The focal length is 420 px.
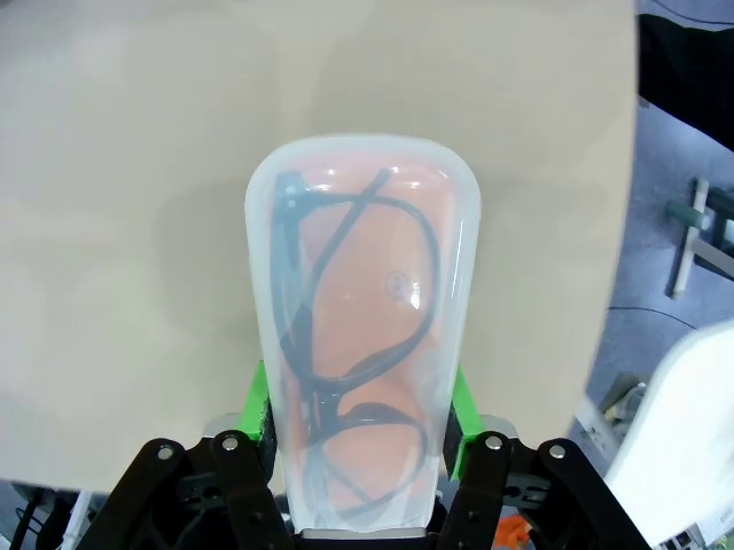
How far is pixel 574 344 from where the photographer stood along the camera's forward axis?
0.838ft

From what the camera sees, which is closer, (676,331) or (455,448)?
(455,448)

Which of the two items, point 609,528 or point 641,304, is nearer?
point 609,528

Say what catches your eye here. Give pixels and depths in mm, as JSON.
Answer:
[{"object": "pale pink case", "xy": [356, 285], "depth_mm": 105}]

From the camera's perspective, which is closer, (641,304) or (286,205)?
(286,205)

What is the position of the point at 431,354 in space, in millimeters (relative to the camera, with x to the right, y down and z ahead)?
(18, 20, 114)

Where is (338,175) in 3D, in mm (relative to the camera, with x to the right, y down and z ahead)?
(-7, -26, 96)

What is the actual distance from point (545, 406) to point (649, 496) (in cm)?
36.4

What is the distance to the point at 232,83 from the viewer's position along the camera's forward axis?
0.159 m

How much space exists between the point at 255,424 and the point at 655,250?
1.565 metres

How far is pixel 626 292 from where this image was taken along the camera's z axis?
1.303 meters

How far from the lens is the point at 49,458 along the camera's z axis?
0.250 meters

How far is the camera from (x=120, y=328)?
0.207m

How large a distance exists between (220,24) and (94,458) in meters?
0.309

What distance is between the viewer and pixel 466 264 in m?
0.107

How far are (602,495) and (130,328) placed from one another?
23.1 centimetres

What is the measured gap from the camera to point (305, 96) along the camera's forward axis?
0.167m

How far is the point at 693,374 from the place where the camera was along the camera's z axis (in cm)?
31.9
